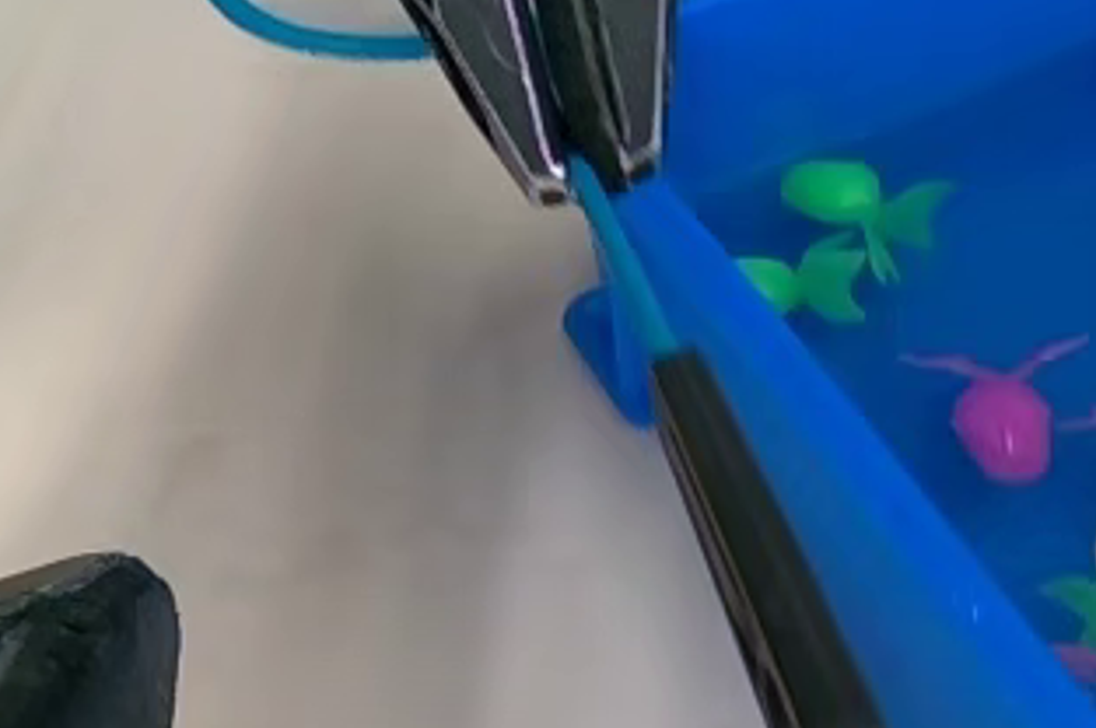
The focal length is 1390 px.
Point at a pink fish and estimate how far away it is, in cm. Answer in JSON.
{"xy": [999, 414], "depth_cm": 26.5}
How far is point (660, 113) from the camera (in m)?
0.128
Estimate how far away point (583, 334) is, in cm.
31.6
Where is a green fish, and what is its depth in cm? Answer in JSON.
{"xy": [845, 194], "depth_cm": 29.6}
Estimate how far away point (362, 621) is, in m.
0.291
